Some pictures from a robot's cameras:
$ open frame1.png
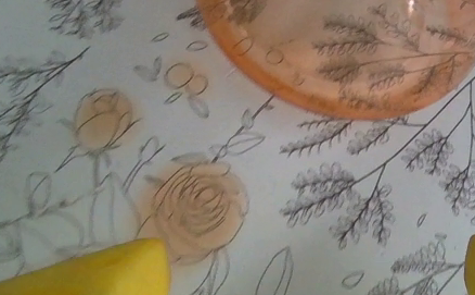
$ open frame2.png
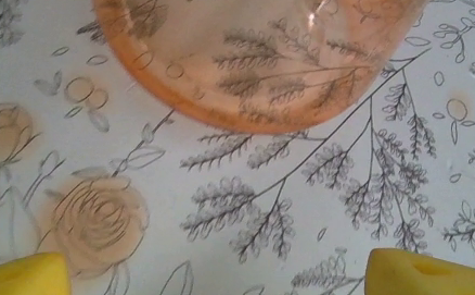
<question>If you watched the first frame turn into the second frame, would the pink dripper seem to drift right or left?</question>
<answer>Left</answer>
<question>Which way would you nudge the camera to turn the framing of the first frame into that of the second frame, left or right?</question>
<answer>Right</answer>
